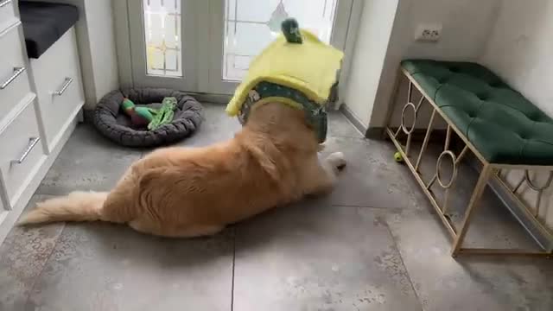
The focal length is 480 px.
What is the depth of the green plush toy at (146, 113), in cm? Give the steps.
Opposite edges: (121, 107), (176, 106)
True size ≈ 27.1 cm
Size in pixels = sqrt((176 - 121)^2 + (107 - 106)^2) = 55 px
Depth = focal length * true size / size in pixels = 480 * 27.1 / 55 = 236.5 cm
